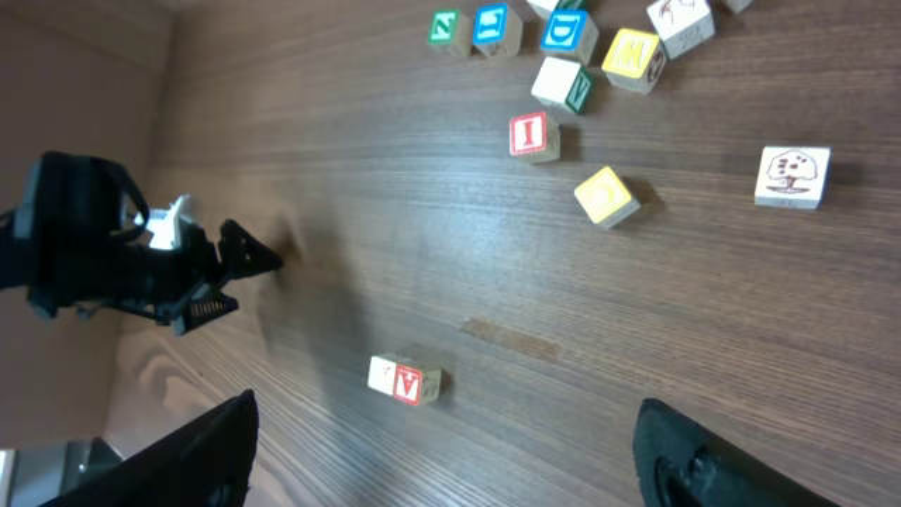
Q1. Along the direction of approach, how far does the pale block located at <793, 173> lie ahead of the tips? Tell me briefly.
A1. 0.179m forward.

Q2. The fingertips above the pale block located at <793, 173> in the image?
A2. No.

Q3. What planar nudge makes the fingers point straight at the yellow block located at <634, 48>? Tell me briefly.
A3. Go 0.127m to the right and 0.069m up.

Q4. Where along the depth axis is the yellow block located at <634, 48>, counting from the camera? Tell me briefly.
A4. The camera is 0.312m from the yellow block located at <634, 48>.

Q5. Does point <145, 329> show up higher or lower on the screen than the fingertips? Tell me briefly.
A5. In the image, point <145, 329> appears higher than the fingertips.

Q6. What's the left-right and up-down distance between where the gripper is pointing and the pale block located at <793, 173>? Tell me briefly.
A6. Needs 0.194m to the right and 0.006m up to point at the pale block located at <793, 173>.

